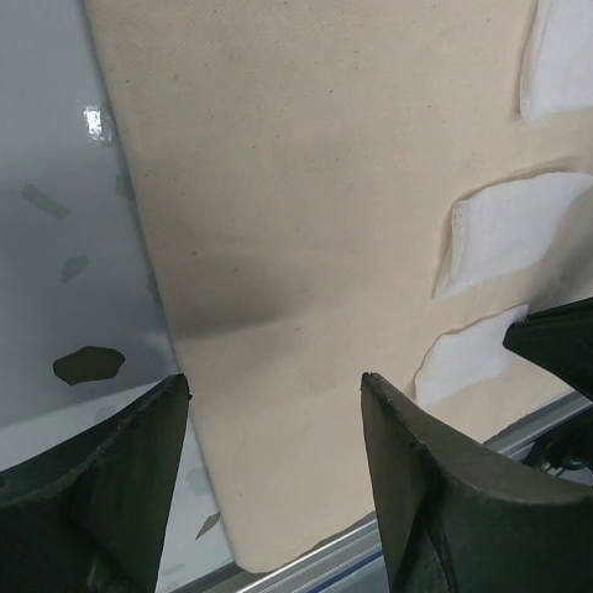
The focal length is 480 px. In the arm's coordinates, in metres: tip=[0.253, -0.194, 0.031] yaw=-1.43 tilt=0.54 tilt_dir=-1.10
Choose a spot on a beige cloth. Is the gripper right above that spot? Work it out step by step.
Beige cloth: at (307, 136)
Spot straight below the gripper: (247, 339)
Offset right in the picture ≈ 0.020 m
Offset up in the picture ≈ 0.066 m
Picture right, in the arm's axes = (cos(yaw), sin(yaw)) = (cos(-1.43), sin(-1.43)) = (0.140, -0.990)
Picture up, in the arm's axes = (-sin(yaw), cos(yaw)) = (0.990, 0.140)
Move = offset right · picture right + offset up · picture up = 0.020 · (0.140, -0.990) + 0.066 · (0.990, 0.140) = (0.068, -0.011) m
New position = tip + move = (0.253, -0.194) + (0.068, -0.011) = (0.321, -0.205) m
Length of the move = √(0.068² + (-0.011)²) = 0.069 m
Lined up (within 0.02 m)? 0.069 ≥ 0.02, so no
